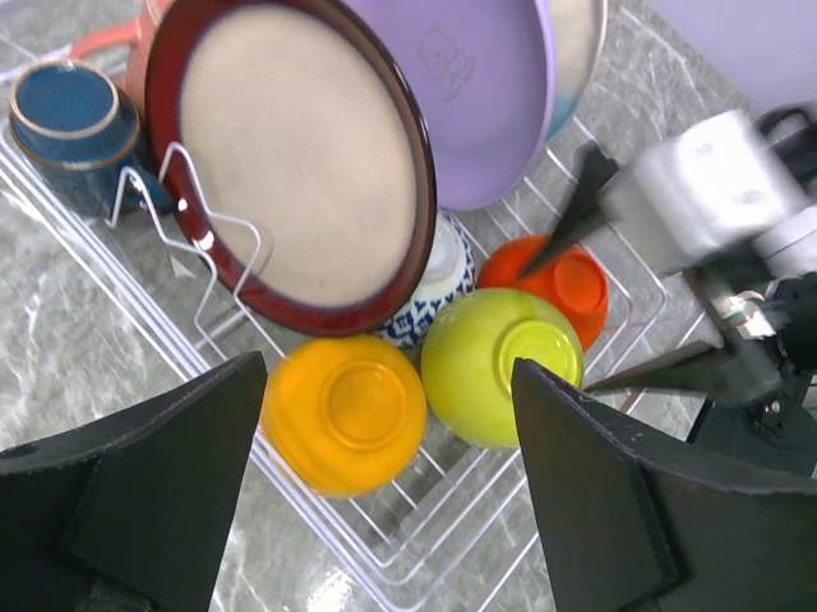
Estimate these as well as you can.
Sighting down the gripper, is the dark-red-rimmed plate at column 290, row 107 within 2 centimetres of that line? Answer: No.
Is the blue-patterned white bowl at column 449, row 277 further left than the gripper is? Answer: No.
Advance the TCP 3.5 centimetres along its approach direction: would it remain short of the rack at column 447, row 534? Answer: No.
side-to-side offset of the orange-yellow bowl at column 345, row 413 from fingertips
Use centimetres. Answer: Left: 3.0 centimetres.
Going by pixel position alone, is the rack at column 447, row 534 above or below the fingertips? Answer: Below.
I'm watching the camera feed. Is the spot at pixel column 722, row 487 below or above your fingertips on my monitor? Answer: Below.
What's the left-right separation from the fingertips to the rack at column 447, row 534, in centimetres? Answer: Right: 3.5 centimetres.
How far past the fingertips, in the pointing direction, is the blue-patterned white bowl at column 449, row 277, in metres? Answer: 0.154 metres.
